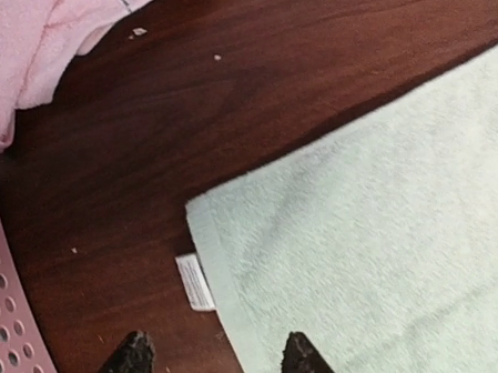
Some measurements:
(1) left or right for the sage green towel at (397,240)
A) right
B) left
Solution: A)
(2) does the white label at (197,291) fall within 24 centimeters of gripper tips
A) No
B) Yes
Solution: B)
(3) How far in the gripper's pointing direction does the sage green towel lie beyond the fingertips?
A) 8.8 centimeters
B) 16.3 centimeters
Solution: A)
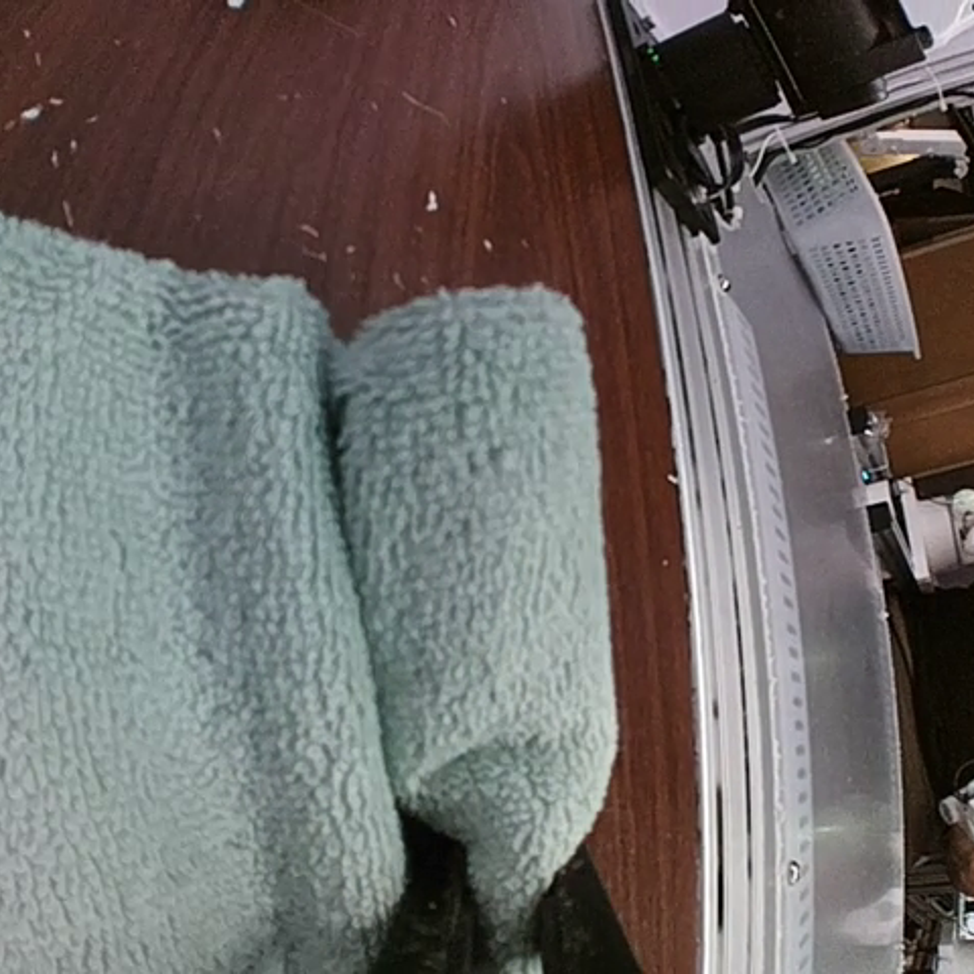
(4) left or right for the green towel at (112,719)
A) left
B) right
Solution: A)
